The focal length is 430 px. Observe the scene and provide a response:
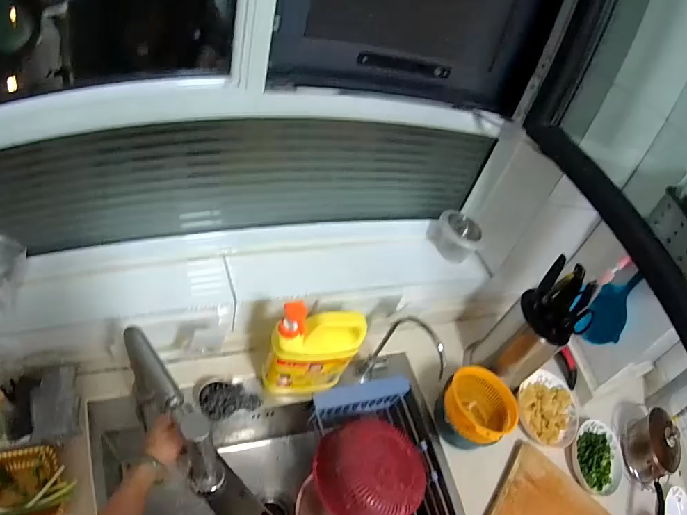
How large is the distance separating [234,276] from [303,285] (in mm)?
130

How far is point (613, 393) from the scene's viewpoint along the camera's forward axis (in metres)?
1.007

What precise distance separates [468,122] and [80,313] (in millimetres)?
787

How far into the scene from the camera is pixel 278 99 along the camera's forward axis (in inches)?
23.86

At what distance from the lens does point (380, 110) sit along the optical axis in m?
0.688

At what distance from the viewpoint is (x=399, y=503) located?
71.2 centimetres

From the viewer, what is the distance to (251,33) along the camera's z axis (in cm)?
51.5

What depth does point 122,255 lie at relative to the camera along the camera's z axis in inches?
26.37

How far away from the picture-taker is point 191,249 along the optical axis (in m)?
0.728

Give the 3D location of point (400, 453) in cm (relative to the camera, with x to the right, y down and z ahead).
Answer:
(12.1, 36.1, 74.7)

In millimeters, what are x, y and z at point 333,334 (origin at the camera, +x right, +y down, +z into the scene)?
(-16, 123, 680)

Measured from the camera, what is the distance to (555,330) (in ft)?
2.592

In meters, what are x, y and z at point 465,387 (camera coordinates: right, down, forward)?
(0.255, 0.248, 0.813)

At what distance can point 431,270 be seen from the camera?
0.938 metres
